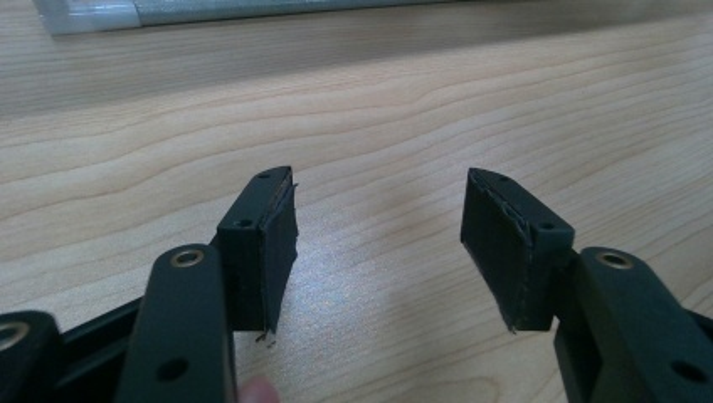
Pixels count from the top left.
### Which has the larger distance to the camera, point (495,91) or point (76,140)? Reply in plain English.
Between point (495,91) and point (76,140), the greater distance from the camera belongs to point (495,91).

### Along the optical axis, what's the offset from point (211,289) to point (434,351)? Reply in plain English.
Behind point (211,289), at a greater camera distance, sits point (434,351), by 2.2 in.

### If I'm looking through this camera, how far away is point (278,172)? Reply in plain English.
The camera is separated from point (278,172) by 4.0 in.

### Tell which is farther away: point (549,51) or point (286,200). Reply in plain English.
When point (549,51) and point (286,200) are compared by camera distance, the farther is point (549,51).

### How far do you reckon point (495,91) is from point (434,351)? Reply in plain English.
The 3D distance between point (495,91) and point (434,351) comes to 5.8 in.

